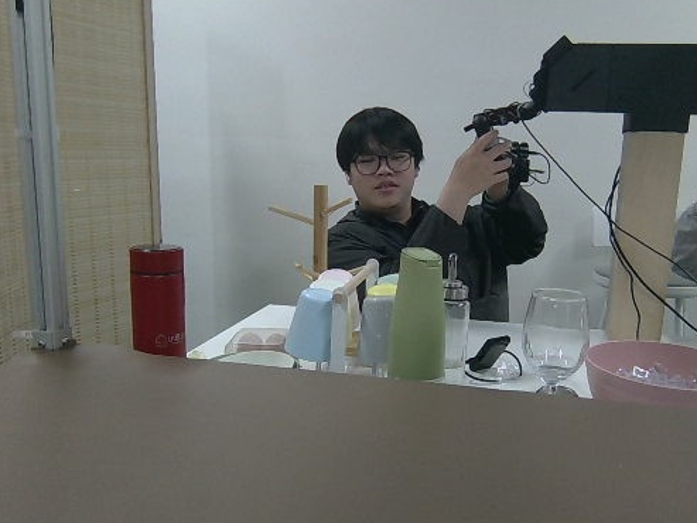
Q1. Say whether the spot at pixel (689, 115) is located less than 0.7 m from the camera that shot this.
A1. No.

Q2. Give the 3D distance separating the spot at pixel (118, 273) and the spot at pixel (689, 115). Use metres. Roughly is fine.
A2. Around 1.44 m.

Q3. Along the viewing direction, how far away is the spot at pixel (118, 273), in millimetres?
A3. Around 1829 mm.

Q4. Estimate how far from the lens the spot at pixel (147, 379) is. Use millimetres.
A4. Around 712 mm.

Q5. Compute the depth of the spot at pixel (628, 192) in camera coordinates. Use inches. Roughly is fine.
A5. Around 47 in.

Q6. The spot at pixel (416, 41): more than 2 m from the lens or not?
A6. Yes.

